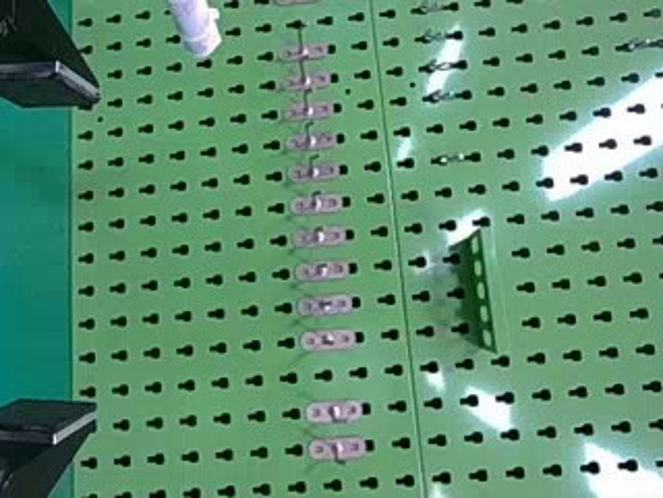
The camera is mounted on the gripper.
1. Of the two, the spot at <500, 341> and the spot at <359, 191>, which is closest to the camera?
Looks like the spot at <500, 341>.
2. How far apart are the small green shelf at <479, 291> and the spot at <158, 40> in real space, point to point? Measure in centimeters. Roughly is fine.
My estimate is 64 centimetres.
3. Can you estimate how far the spot at <135, 436> is from the spot at <359, 191>? Measure in centimeters. Roughly is fine.
49 centimetres or so.
4. camera-to-spot at <158, 40> minus camera-to-small green shelf at <479, 291>? Measure in centimeters. Roughly is fine.
Depth difference is 10 centimetres.
5. What is the distance between the camera and the spot at <135, 436>? Measure in centimeters. Roughly is fine.
It's about 63 centimetres away.
6. If you measured straight from the spot at <500, 341> to the spot at <473, 443> with a ruler, what would you get? Measure in centimeters. Roughly is fine.
That's roughly 16 centimetres.
